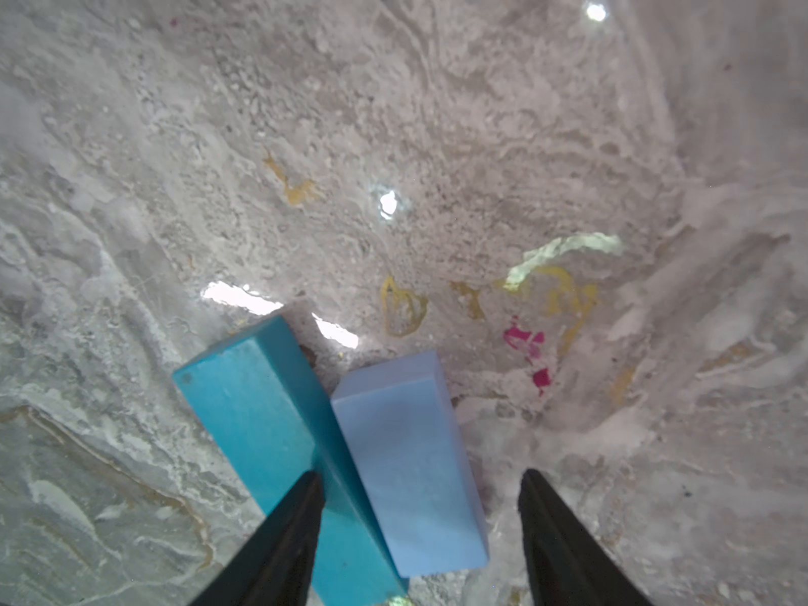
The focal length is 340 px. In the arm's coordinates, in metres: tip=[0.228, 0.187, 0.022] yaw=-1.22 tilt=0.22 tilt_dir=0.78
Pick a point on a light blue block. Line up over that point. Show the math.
Light blue block: pixel (391, 400)
Where the gripper would land: (419, 491)
Offset right in the picture ~ -0.007 m
Offset up in the picture ~ 0.026 m
Picture right, in the arm's axes = (cos(yaw), sin(yaw)) = (cos(-1.22), sin(-1.22)) = (0.344, -0.939)
Picture up, in the arm's axes = (-sin(yaw), cos(yaw)) = (0.939, 0.344)
Move = offset right * picture right + offset up * picture up = -0.007 * (0.344, -0.939) + 0.026 * (0.939, 0.344) = (0.022, 0.016) m
New position = tip + move = (0.228, 0.187) + (0.022, 0.016) = (0.250, 0.203) m
Length of the move = sqrt(0.022**2 + 0.016**2) = 0.027 m
Lined up before moving (within 0.02 m)? 0.027 >= 0.02, so no
